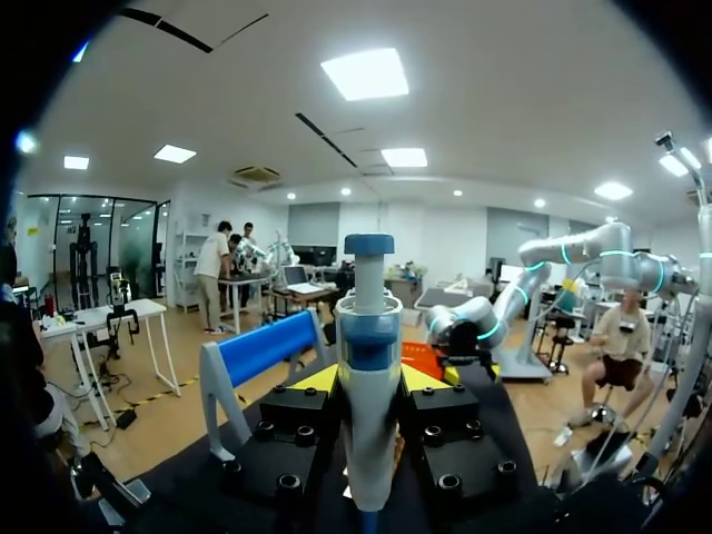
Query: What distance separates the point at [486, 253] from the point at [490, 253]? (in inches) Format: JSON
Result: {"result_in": 3.4}
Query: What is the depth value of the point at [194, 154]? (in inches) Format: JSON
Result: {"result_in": 95.6}
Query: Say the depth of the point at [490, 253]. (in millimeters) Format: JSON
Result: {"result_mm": 4948}
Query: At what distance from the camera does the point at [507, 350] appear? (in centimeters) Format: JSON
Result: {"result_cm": 252.5}
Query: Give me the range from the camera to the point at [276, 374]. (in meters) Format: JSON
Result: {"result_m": 2.025}
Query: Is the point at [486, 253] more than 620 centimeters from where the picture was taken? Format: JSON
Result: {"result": false}
